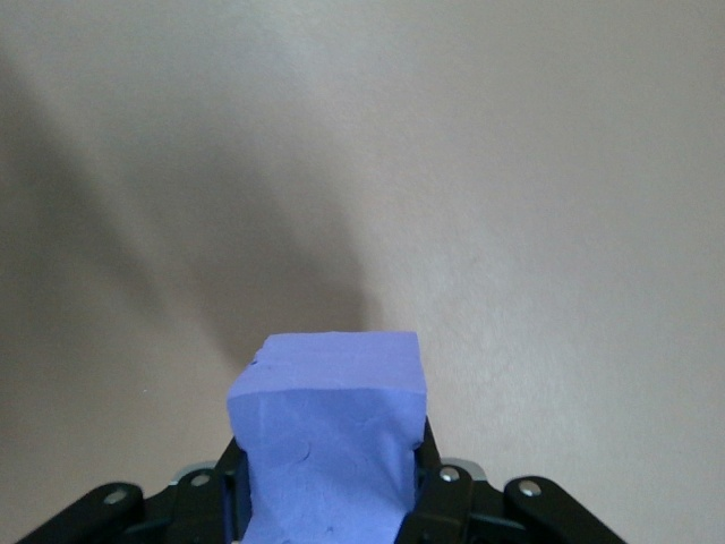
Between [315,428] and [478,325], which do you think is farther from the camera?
[478,325]

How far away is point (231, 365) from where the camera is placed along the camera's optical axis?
9.30 inches

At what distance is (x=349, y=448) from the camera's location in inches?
5.04

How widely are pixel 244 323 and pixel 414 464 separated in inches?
5.39

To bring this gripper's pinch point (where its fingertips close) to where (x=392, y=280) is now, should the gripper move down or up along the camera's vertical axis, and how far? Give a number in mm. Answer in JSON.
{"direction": "up", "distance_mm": 56}

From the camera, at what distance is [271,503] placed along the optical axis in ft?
0.43

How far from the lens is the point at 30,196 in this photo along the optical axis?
22.8cm

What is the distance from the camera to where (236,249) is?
23.1 cm

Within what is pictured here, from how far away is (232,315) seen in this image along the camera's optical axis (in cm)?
23.4

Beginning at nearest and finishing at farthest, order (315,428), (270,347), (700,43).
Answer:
1. (315,428)
2. (270,347)
3. (700,43)

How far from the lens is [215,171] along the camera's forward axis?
22.8 centimetres

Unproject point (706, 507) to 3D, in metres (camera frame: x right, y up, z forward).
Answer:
(0.191, -0.131, 0.244)

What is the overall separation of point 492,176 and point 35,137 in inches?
9.39

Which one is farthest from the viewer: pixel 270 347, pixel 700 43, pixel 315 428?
pixel 700 43

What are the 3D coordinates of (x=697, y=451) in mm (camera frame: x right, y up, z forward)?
(185, -99, 242)

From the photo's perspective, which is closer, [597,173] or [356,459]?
[356,459]

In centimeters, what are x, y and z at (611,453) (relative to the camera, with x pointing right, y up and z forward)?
(13.7, -10.0, 24.2)

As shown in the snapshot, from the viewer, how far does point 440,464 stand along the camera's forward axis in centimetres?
12.1

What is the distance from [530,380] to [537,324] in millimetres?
31

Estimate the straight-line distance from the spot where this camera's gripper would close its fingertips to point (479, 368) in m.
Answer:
0.10

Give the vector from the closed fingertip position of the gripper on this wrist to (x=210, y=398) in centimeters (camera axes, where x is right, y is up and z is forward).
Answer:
(-7.4, -0.8, 7.4)

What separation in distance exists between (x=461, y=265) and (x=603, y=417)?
0.12 m

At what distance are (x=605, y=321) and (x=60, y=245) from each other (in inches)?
11.58

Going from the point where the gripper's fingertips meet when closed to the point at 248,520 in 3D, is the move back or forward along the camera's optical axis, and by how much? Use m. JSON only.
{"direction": "back", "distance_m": 0.034}

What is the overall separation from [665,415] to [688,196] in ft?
0.39

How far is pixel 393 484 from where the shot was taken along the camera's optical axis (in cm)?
12.9

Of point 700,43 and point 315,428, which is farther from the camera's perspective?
point 700,43
